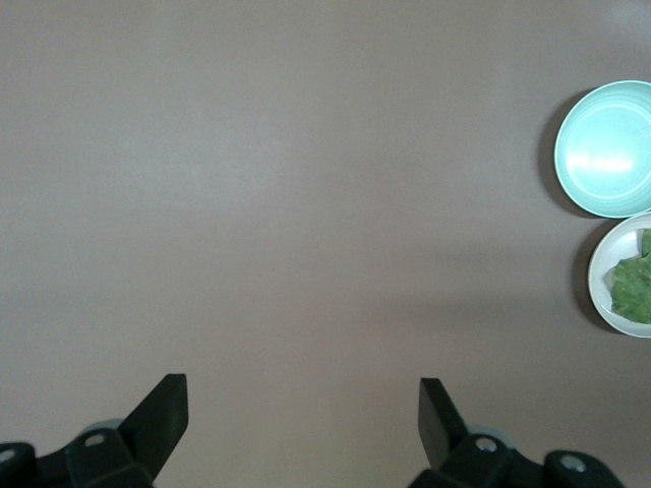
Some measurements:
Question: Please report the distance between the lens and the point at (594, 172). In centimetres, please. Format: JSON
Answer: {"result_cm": 59.8}

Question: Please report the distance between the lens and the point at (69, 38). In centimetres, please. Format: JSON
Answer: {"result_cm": 59.7}

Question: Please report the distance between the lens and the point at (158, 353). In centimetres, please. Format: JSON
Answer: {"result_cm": 65.6}

